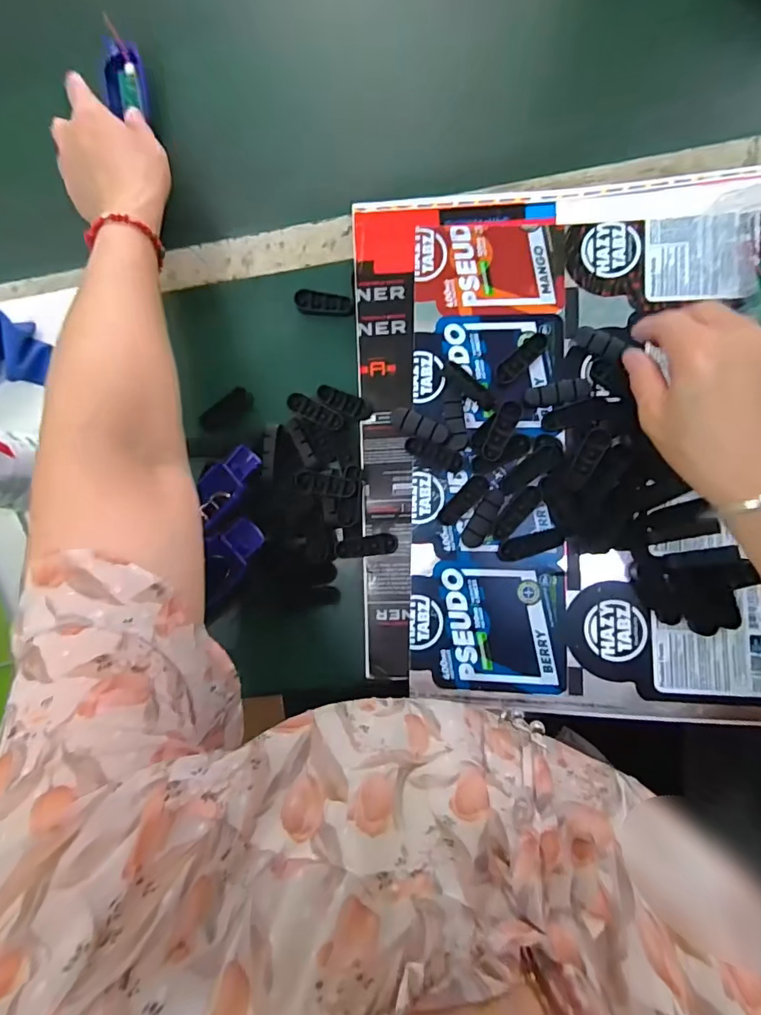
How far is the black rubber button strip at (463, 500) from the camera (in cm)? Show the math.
Endpoints: (485, 477), (441, 525)
Physical size ≈ 4.9 cm
Size in pixels = √((485 - 441)² + (525 - 477)²) = 65 px
Focal length ≈ 480 px
Depth = focal length × physical size / size in pixels = 480 × 4.9 / 65 = 36.2 cm
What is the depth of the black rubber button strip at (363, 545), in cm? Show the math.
Endpoints: (335, 550), (398, 542)
Physical size ≈ 5.0 cm
Size in pixels = √((398 - 335)² + (550 - 542)²) = 64 px
Depth = focal length × physical size / size in pixels = 480 × 5.0 / 64 = 37.5 cm
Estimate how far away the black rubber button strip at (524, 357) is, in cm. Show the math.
Endpoints: (545, 335), (497, 384)
Physical size ≈ 5.3 cm
Size in pixels = √((545 - 497)² + (384 - 335)²) = 69 px
Depth = focal length × physical size / size in pixels = 480 × 5.3 / 69 = 36.9 cm
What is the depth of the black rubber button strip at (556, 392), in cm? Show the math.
Endpoints: (523, 401), (590, 385)
Physical size ≈ 5.2 cm
Size in pixels = √((590 - 523)² + (401 - 385)²) = 69 px
Depth = focal length × physical size / size in pixels = 480 × 5.2 / 69 = 36.2 cm
